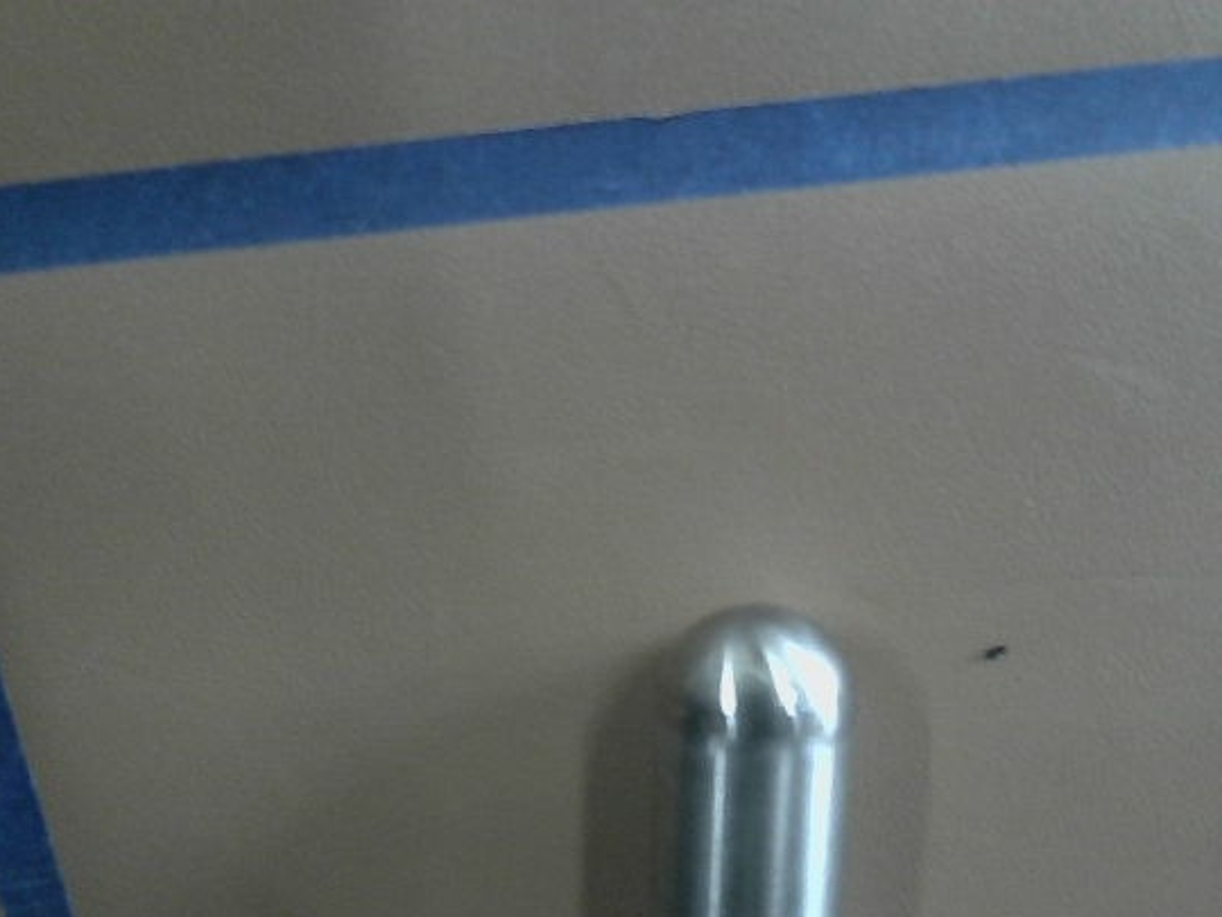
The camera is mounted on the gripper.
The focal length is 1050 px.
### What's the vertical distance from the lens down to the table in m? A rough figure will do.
0.13 m

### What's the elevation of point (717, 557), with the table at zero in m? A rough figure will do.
0.00 m

